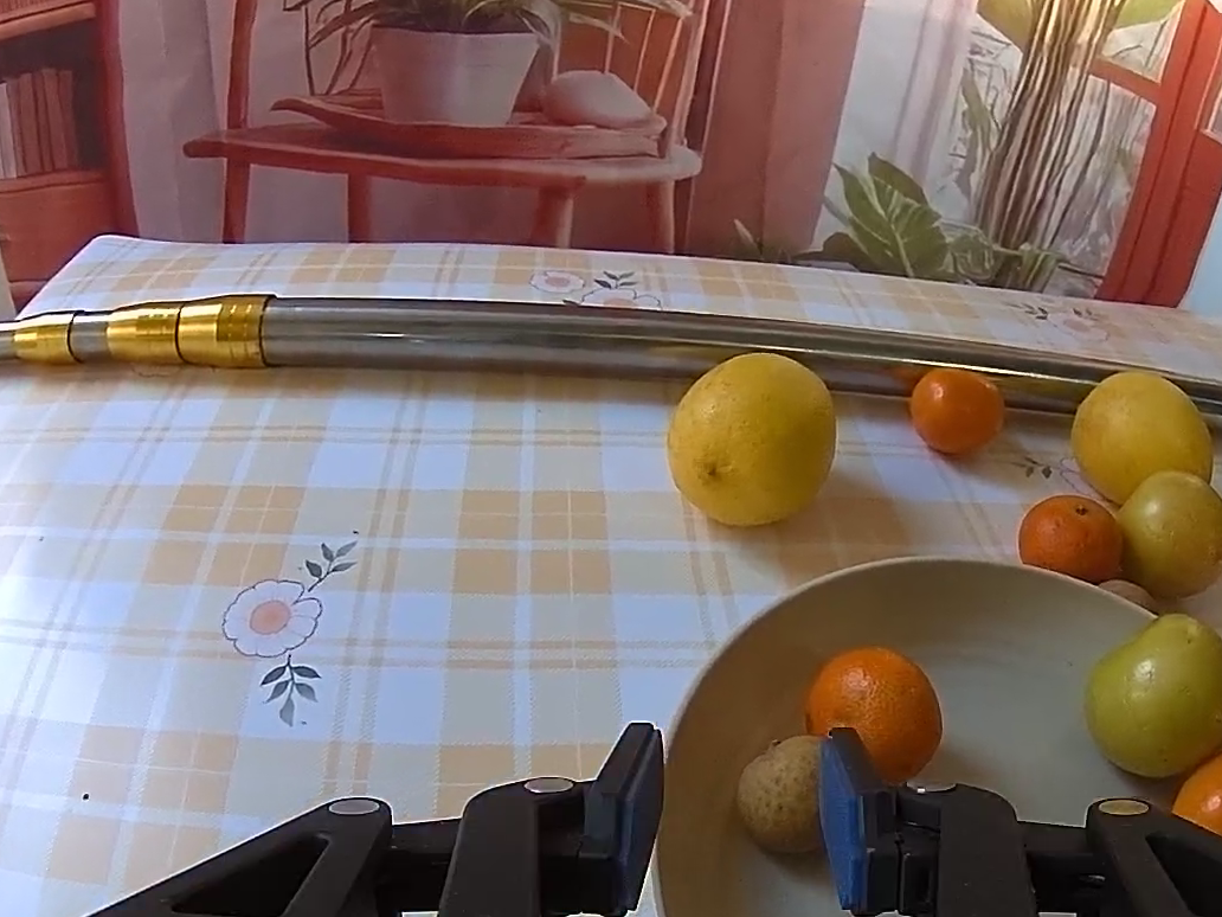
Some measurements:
**Could you tell me whether the yellow-green fruit seen at (754, 433) would fit into a gap 2 cm wide? Answer yes or no.**
No.

**Checking: how far is the yellow fruit seen at (1176, 523) from my camera right now in centimetres? No need to be exact. Digits only.**
29

**The yellow-green fruit seen at (754, 433) is how far from the camera in centimetres? No need to be exact. Digits only.**
27

